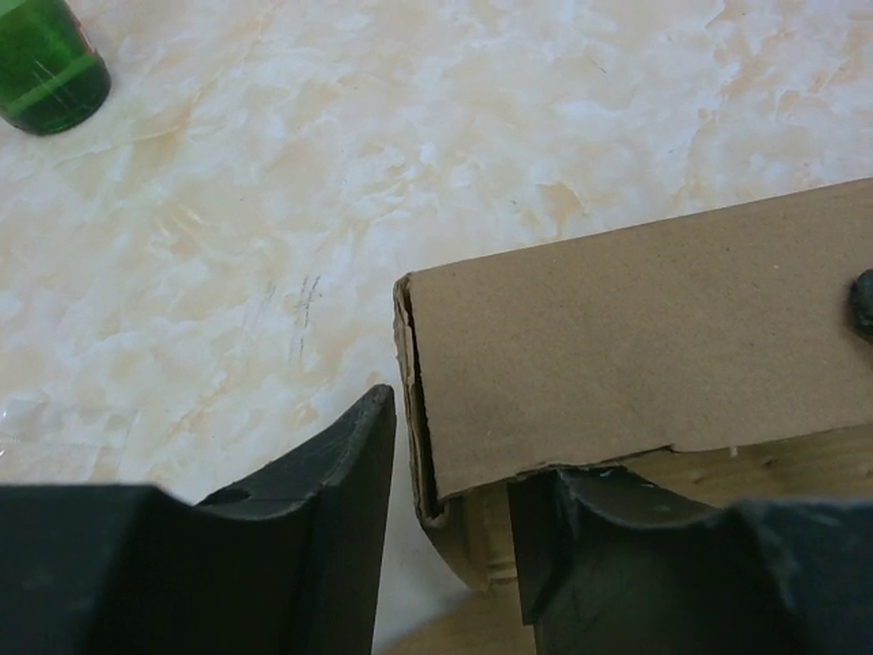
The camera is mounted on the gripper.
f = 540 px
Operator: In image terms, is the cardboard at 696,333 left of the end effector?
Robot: no
